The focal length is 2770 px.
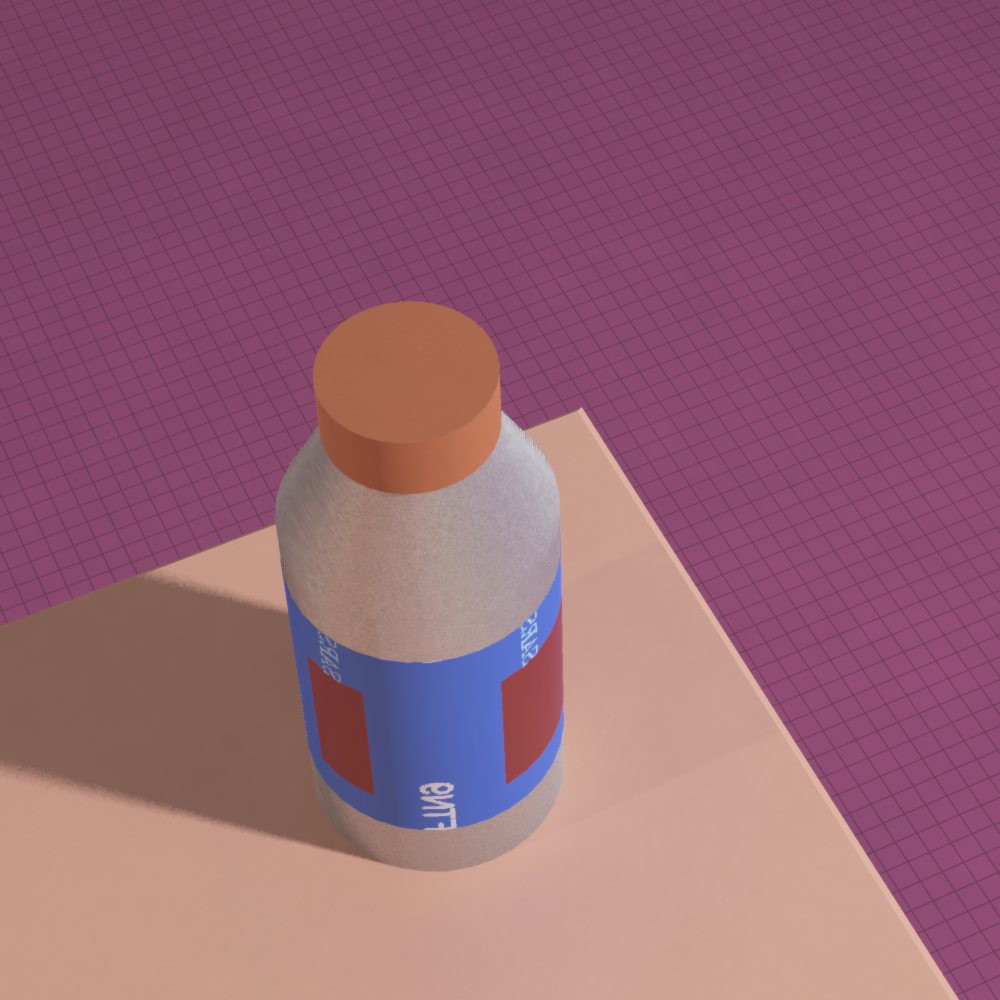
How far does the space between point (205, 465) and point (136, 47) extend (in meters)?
0.352

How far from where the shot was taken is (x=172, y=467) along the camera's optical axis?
61.37 inches

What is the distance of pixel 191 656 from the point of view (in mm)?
551

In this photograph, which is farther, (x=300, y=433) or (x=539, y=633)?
(x=300, y=433)

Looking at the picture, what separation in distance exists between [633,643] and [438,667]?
0.300 feet

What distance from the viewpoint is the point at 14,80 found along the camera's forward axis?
1.758 meters

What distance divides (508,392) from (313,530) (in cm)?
113.1

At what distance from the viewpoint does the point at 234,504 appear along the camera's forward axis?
1.541 metres

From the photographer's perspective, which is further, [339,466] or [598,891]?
[598,891]

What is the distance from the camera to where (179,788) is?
532 millimetres

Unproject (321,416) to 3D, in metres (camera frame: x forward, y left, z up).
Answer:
(0.443, 0.029, 0.013)

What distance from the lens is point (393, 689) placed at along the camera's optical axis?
472 mm

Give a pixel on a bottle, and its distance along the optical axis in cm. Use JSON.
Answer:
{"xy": [424, 594], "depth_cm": 45.4}

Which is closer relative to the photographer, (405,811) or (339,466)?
(339,466)

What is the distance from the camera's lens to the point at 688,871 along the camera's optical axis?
0.518 metres

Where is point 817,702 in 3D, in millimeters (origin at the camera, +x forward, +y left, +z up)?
(1449, -166, -106)

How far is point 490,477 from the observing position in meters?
0.452

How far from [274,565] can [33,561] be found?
0.979 meters
